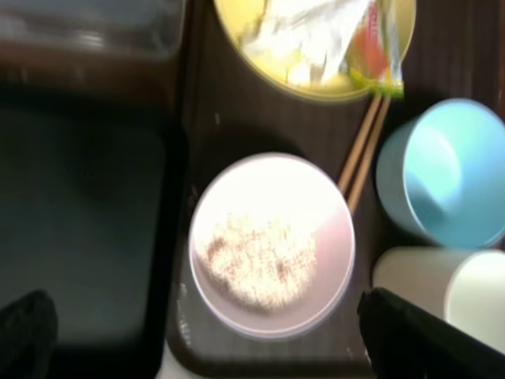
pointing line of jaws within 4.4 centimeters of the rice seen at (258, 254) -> no
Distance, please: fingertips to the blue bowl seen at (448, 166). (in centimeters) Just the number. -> 32.6
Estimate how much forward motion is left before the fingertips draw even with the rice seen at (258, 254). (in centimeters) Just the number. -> 14.5
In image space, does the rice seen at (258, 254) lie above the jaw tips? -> yes
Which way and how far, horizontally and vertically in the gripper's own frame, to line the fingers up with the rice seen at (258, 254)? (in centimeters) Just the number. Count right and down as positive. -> (4.0, 9.3)
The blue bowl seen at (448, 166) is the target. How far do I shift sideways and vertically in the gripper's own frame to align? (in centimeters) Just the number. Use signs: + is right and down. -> (22.4, 5.8)
